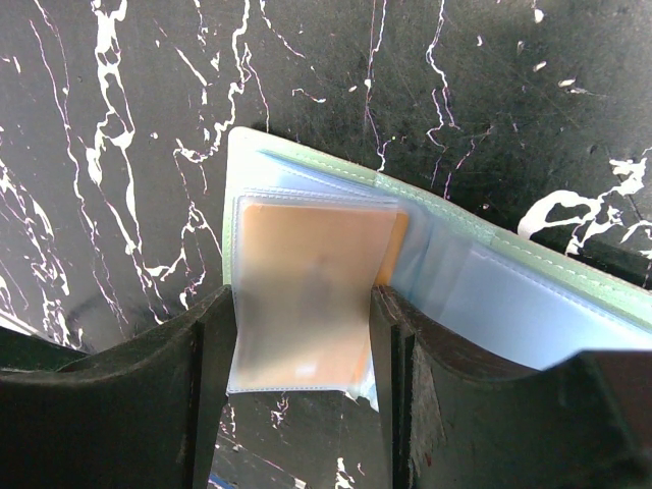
Prompt: please estimate depth for the surface at [419, 39]
I need it in cm. No need to be exact. Say it as you would aloud.
Response: eleven centimetres

Prompt: Find the distance between the surface at [30, 43] and the camera. I need it in cm. No need to be exact. Say it as you would aloud.
Response: nineteen centimetres

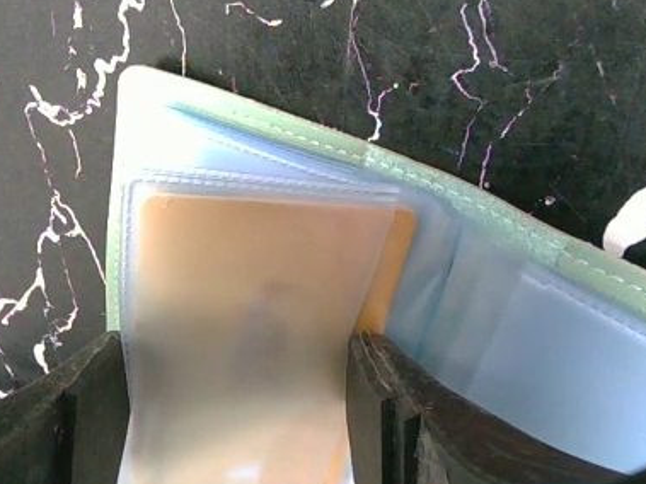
Prompt: please estimate depth for the surface at [401, 438]
I need it in cm. No need to be exact. Say it as you would aloud.
Response: ten centimetres

Prompt: Find the distance between the surface at [126, 140] and the camera. I need it in cm. No need to be exact. Say it as you would aloud.
Response: sixteen centimetres

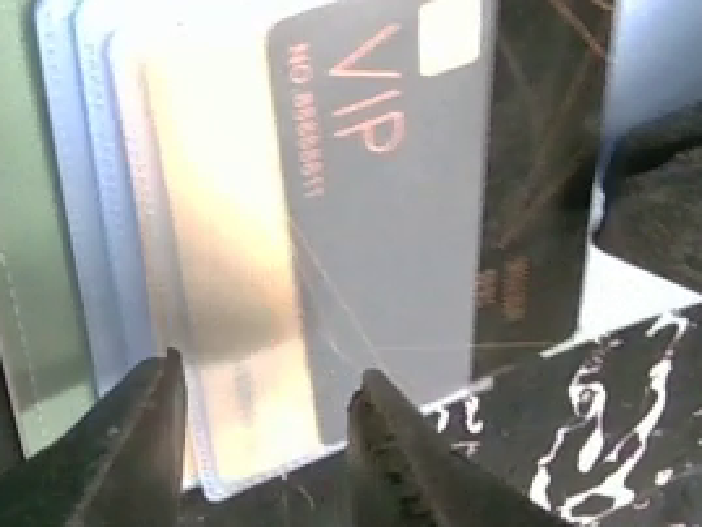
Prompt: please estimate depth for the surface at [50, 116]
I need it in cm. No need to be exact. Say it as you would aloud.
Response: twelve centimetres

Prompt: Find the distance between the surface at [395, 97] and the camera. I need it in cm. No need to be exact. Say it as you would aloud.
Response: fourteen centimetres

